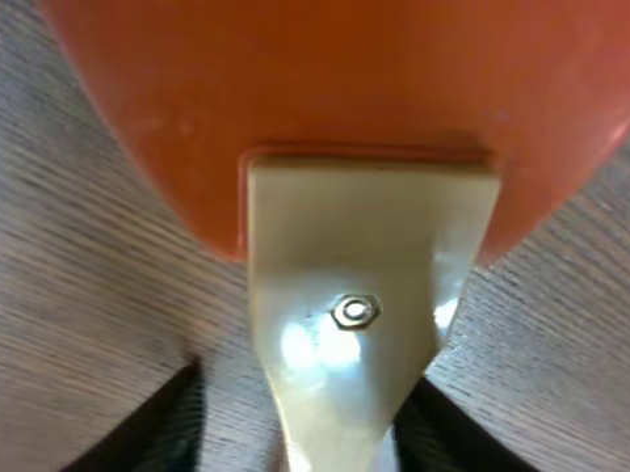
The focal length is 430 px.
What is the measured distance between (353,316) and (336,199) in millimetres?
20

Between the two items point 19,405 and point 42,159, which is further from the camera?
point 19,405

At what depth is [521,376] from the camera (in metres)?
0.104

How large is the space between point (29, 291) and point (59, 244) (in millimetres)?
14

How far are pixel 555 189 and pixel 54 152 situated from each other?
0.255ft

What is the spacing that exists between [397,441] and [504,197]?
0.188 ft

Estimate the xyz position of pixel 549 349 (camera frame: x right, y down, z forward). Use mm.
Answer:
(54, 26, 100)

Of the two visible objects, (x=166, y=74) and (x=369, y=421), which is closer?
(x=166, y=74)

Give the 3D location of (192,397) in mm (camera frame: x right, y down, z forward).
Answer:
(-25, 33, 85)

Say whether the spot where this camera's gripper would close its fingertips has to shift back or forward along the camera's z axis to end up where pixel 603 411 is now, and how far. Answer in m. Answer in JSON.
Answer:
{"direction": "forward", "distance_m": 0.019}

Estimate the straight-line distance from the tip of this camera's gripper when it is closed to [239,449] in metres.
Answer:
0.032

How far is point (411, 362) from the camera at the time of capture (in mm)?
73

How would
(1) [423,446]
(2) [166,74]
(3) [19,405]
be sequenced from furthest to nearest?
(3) [19,405], (1) [423,446], (2) [166,74]

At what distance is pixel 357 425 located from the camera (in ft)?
0.268

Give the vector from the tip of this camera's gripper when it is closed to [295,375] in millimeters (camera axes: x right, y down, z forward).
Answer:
(1, -10, -21)

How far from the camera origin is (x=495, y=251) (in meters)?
0.067

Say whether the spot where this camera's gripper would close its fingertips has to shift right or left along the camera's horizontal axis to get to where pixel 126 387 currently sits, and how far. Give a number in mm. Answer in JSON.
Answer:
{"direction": "left", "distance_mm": 39}

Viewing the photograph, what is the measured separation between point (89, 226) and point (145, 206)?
11mm

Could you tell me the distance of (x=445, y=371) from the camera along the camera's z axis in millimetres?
101

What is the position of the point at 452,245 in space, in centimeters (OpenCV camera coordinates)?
(1.9, 0.1, 6.1)

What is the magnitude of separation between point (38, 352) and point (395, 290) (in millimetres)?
78

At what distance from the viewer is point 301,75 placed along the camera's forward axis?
0.051 metres

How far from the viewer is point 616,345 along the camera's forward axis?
0.101 meters

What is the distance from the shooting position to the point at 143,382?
96 millimetres

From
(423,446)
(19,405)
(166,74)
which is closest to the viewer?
(166,74)

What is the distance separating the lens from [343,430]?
82 millimetres

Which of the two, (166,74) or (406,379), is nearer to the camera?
(166,74)
